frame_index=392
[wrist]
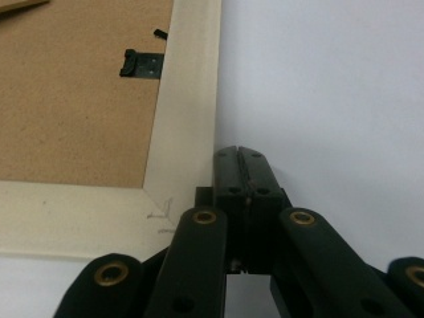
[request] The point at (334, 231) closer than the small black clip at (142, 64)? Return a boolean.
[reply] true
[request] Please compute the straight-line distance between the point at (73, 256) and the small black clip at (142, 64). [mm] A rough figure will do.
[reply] ~94 millimeters
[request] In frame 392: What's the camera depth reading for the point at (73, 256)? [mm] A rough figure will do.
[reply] I'd say 90 millimeters.
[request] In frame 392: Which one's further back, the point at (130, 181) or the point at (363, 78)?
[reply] The point at (363, 78) is deeper.
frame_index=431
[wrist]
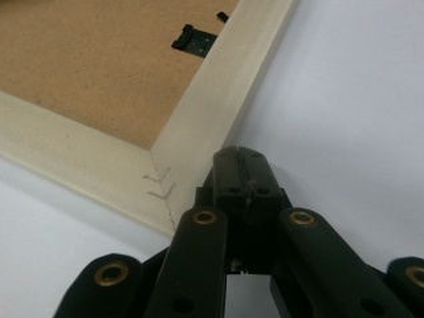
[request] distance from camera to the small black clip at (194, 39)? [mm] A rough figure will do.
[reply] About 158 millimeters.
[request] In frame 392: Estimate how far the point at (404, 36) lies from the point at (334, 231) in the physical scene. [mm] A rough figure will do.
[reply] Straight line: 149 millimeters.
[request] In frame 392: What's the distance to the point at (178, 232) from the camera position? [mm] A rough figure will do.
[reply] It's roughly 66 millimeters from the lens.
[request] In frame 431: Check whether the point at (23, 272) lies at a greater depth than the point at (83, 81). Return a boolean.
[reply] false
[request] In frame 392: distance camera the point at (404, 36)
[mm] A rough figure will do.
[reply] Looks like 160 millimeters.
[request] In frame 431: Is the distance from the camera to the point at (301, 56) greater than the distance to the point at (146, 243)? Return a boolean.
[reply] true
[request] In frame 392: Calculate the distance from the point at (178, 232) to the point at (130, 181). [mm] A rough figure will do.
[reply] Close to 43 millimeters.
